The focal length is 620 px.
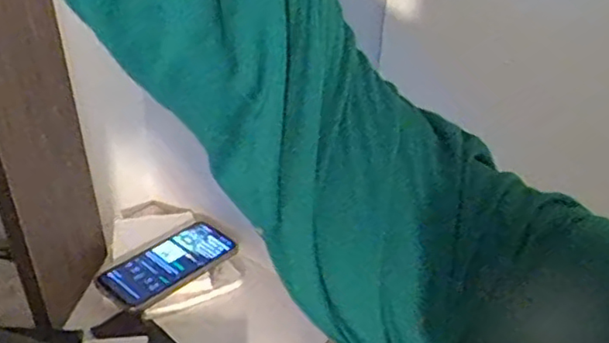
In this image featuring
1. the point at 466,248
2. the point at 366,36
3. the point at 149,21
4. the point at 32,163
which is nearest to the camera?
the point at 149,21

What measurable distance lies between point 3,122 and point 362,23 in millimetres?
348

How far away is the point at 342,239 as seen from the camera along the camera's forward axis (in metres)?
0.27

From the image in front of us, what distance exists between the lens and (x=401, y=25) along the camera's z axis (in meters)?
0.55

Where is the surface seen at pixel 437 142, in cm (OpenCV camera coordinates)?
(6.0, -1.3, 28.0)

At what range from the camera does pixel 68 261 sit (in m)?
0.73

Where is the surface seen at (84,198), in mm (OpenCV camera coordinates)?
(-270, 33, 765)

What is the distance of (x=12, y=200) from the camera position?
614 mm

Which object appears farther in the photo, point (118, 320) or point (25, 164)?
point (118, 320)

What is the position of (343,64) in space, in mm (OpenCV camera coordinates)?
(17, -48, 278)

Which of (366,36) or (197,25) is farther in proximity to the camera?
(366,36)

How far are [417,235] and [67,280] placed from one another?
1.895 feet

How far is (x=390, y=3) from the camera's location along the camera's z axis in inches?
21.05

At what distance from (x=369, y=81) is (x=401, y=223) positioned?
0.07m

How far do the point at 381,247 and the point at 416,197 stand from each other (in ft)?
0.08

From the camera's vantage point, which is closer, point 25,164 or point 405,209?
point 405,209

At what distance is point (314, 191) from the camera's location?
0.878ft

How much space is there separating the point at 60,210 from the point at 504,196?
0.57 metres

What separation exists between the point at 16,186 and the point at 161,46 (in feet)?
1.46

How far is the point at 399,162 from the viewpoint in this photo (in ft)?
0.89

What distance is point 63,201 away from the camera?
0.72m

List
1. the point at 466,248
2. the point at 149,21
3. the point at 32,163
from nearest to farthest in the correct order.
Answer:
the point at 149,21 < the point at 466,248 < the point at 32,163

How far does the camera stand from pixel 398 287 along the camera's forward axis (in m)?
0.26
